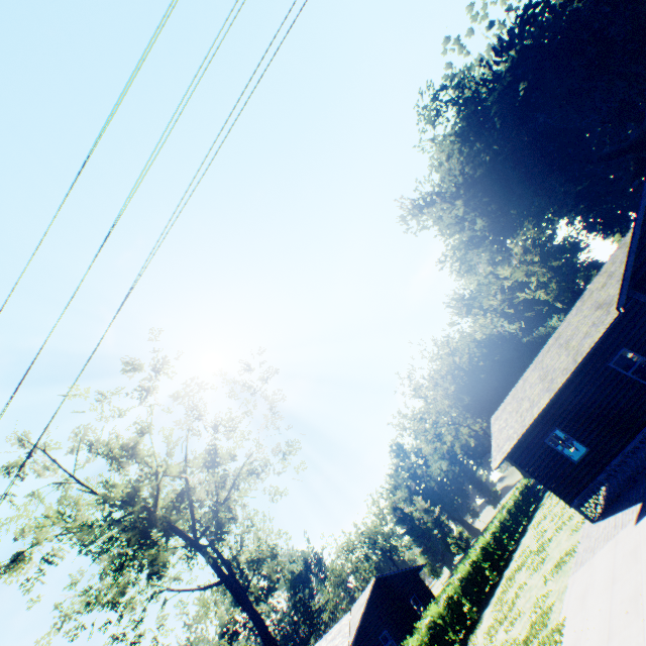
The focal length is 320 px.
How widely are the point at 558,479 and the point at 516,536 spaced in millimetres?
22225

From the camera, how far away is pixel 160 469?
19.0 m

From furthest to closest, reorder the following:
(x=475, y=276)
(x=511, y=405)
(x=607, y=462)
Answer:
1. (x=475, y=276)
2. (x=511, y=405)
3. (x=607, y=462)

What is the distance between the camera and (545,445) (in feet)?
56.5

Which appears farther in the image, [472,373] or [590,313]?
[472,373]

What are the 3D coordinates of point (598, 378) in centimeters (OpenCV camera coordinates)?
(1345, 269, 1580)

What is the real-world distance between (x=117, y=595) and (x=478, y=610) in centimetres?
2535

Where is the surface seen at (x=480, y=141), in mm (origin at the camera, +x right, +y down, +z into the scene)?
(17560, -20141, 35906)

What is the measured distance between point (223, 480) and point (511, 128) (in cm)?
4129

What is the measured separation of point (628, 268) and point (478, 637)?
71.4 ft

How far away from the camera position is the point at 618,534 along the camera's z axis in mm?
12469

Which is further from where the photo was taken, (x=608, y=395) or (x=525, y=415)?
(x=525, y=415)

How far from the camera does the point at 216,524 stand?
16500 millimetres

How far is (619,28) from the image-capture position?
2853cm

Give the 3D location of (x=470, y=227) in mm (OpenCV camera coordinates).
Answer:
(17497, -11286, 38219)

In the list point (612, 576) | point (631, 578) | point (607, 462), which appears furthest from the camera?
point (607, 462)

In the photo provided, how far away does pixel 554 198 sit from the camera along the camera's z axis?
37.6 meters

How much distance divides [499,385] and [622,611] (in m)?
37.1

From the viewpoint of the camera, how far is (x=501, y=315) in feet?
177

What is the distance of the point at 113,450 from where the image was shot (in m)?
15.9

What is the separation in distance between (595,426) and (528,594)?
30.9 feet

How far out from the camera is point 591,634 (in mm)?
9180

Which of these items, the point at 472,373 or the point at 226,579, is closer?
the point at 226,579
